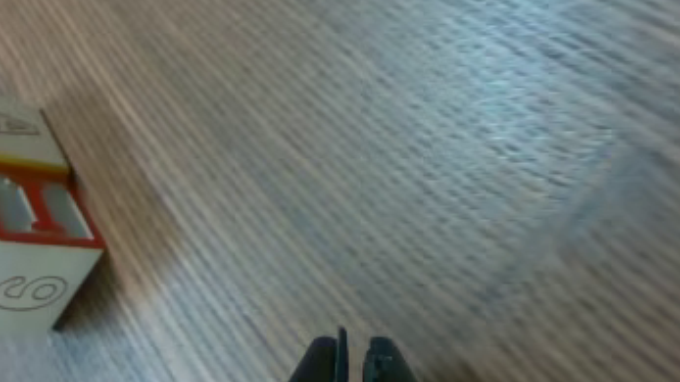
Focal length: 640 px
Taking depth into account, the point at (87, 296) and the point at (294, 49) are 8.2 centimeters apart.
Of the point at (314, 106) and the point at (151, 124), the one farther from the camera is the point at (151, 124).
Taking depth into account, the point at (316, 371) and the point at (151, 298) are 7.9 centimeters apart.
